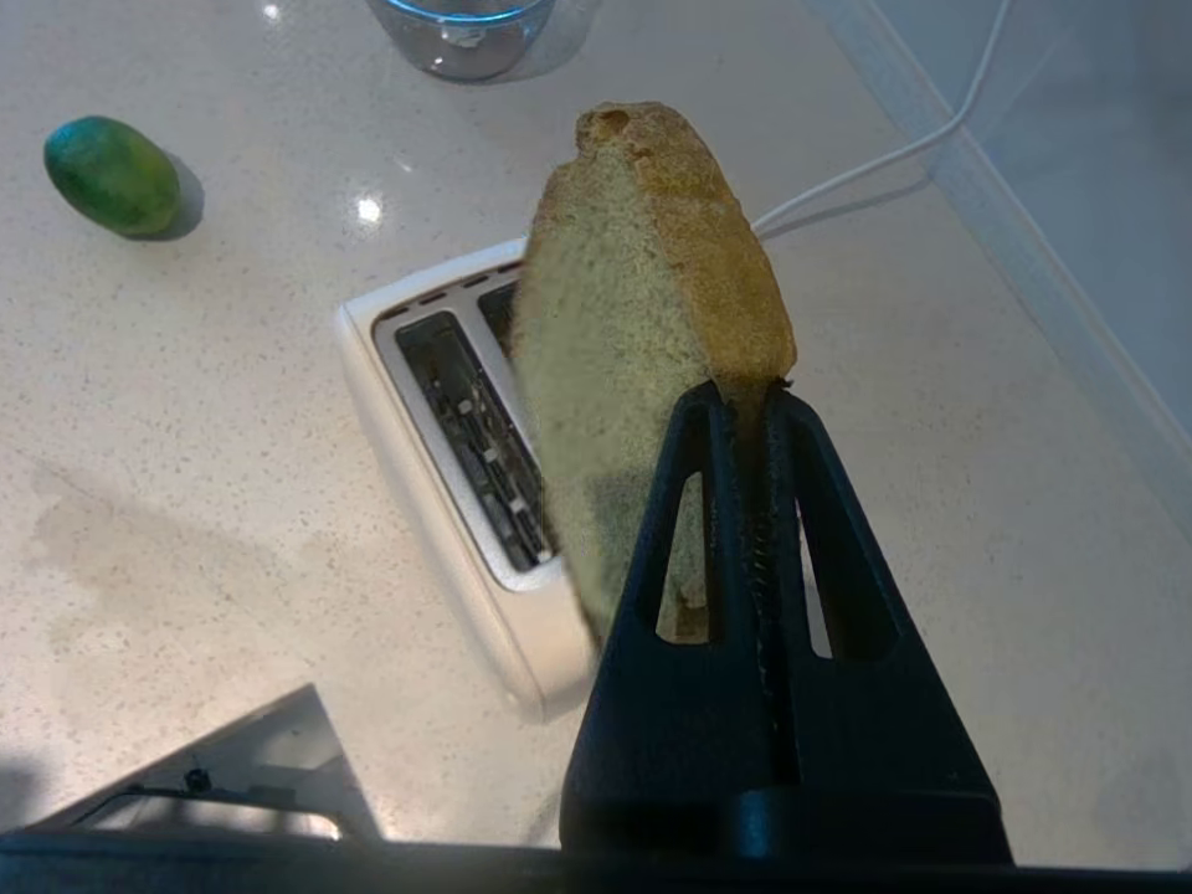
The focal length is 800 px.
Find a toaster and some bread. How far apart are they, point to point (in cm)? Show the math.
Toaster: at (451, 461), depth ~ 36.2 cm
Bread: at (642, 312), depth ~ 11.9 cm
Difference across the image ~ 9.8 cm
Depth difference = 36.2 - 11.9 = 24.3 cm
Distance = sqrt(difference across the image**2 + depth difference**2) = sqrt(9.8**2 + 24.3**2) = 26.2 cm
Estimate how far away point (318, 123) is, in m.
0.586
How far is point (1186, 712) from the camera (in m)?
0.573
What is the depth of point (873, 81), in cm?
70.0
